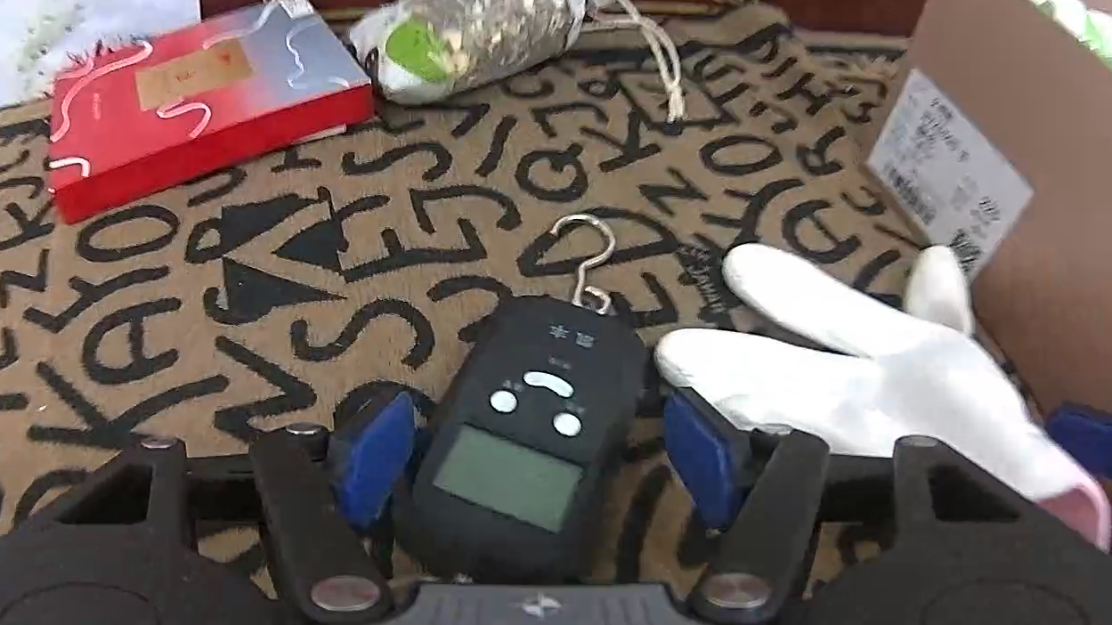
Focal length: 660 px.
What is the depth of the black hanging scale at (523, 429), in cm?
17.3
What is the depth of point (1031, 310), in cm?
20.1
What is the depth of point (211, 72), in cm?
25.3
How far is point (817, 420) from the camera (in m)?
0.17
